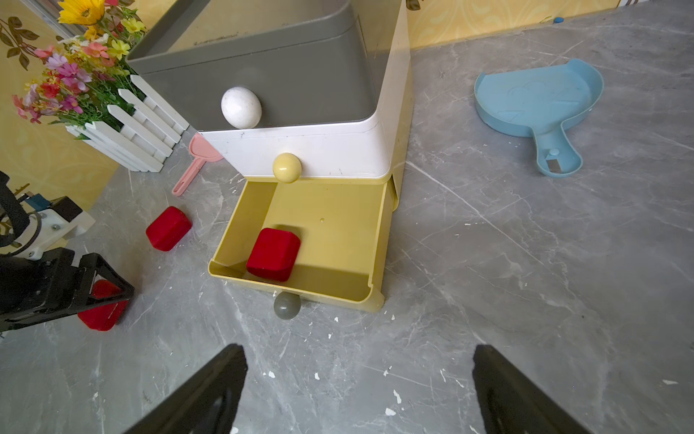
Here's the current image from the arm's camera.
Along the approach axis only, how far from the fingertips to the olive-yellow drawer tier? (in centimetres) 23.3
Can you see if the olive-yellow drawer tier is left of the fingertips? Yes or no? yes
